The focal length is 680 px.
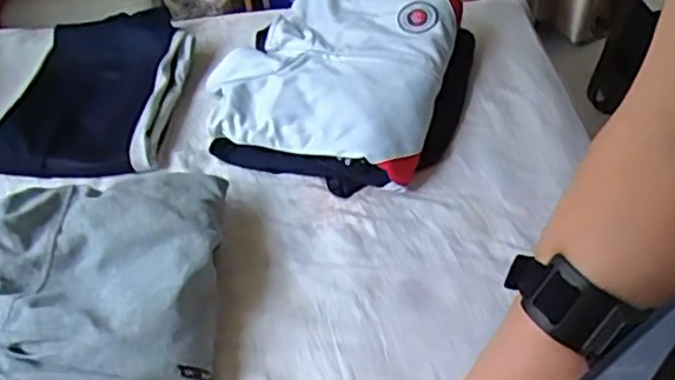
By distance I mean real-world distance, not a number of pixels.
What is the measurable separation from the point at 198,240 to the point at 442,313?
25.8cm

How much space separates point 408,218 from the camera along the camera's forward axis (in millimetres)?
777

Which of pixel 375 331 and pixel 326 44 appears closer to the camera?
pixel 375 331

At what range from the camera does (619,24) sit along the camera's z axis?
1.395m

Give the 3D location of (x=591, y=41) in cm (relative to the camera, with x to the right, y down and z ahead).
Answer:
(65.9, -38.4, 170.7)

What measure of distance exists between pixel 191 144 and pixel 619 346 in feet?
2.187

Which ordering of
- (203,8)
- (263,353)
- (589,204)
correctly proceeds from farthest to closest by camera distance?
1. (203,8)
2. (263,353)
3. (589,204)

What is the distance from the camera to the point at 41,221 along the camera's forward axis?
69.8 cm

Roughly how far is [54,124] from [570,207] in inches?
29.97

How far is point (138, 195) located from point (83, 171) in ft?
0.634

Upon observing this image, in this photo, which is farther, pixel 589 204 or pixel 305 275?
pixel 305 275

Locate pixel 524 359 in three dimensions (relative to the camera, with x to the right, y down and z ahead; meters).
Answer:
(0.100, 0.090, 0.357)

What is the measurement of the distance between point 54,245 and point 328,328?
283 millimetres

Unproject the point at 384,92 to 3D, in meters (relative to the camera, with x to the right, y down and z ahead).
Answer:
(0.058, -0.118, 0.811)

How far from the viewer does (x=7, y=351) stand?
0.621m

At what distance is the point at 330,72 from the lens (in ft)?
2.734

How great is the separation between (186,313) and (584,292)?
1.338ft

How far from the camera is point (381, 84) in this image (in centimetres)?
82.4

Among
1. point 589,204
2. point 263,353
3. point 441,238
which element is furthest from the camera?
point 441,238

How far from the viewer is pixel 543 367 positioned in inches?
13.77

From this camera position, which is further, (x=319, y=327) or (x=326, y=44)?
(x=326, y=44)

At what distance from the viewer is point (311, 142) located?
0.784 m

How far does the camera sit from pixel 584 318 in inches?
13.33
